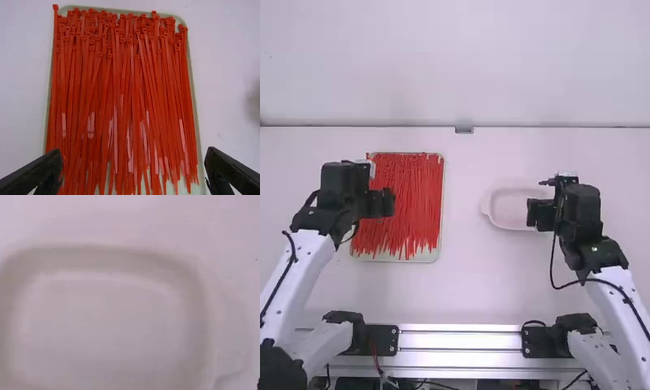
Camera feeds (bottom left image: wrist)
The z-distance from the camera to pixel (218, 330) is 0.256 meters.
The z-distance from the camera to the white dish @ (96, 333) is 0.296 meters.
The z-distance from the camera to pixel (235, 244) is 0.325 meters.
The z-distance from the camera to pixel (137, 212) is 0.339 meters.
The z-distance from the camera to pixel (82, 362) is 0.289 meters.
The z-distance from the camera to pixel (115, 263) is 0.302 meters.
